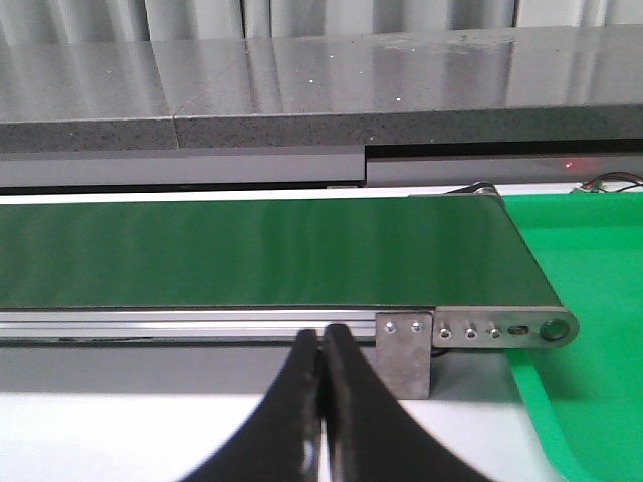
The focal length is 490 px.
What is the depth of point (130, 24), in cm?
117.5
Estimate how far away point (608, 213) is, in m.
0.486
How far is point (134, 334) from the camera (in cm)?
31.1
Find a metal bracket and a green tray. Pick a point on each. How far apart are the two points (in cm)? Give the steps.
Metal bracket: at (403, 333), depth ~ 29.6 cm
Green tray: at (581, 389), depth ~ 31.8 cm
Difference across the image ~ 12.3 cm
Depth difference = 31.8 - 29.6 = 2.2 cm
Distance = sqrt(difference across the image**2 + depth difference**2) = sqrt(12.3**2 + 2.2**2) = 12.5 cm
